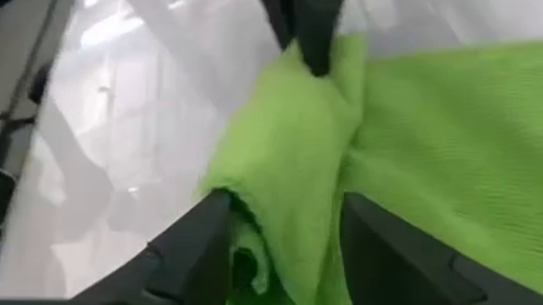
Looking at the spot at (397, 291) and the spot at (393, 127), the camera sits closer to the spot at (397, 291).
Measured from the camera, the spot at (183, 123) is 276 millimeters away.
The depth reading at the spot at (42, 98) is 395 millimeters.
